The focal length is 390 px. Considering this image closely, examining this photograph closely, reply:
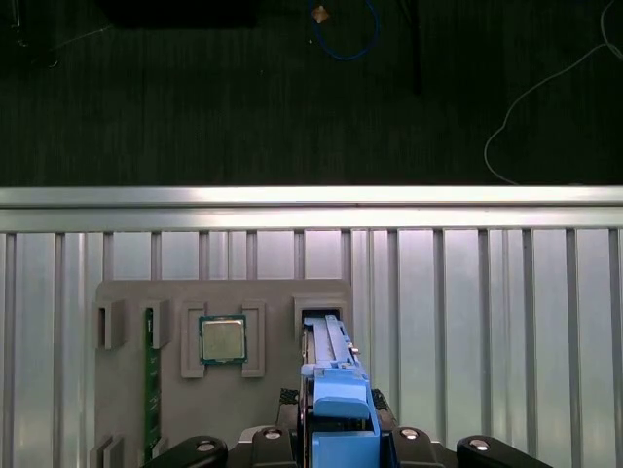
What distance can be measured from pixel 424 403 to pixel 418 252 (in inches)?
5.04

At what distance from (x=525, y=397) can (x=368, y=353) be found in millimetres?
142

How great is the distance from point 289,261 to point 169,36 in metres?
1.103

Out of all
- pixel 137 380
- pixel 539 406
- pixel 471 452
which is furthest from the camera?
pixel 539 406

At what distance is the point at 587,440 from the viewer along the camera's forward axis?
1.085ft

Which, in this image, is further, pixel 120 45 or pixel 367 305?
pixel 120 45

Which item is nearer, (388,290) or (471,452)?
(471,452)

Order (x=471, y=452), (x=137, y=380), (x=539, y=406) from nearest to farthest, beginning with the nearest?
1. (x=471, y=452)
2. (x=137, y=380)
3. (x=539, y=406)

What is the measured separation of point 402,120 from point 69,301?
1.052 m

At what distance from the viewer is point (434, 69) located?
1.169m

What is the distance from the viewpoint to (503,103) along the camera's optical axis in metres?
1.178

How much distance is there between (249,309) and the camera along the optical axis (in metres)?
0.303

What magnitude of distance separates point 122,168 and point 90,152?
105 mm

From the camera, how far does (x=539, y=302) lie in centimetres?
33.2

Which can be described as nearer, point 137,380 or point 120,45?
point 137,380

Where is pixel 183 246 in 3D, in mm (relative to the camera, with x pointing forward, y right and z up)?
(318, -106, -6)

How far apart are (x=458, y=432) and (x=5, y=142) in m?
1.357

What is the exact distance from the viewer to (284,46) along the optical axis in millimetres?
1151

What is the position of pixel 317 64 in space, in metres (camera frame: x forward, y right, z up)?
(1.153, 0.018, 0.521)

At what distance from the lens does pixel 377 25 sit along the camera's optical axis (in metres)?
1.164

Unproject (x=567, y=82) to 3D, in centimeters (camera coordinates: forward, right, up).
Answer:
(119.2, 80.0, 48.8)

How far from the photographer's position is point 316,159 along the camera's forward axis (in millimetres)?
1147

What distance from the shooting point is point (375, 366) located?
32.4 centimetres
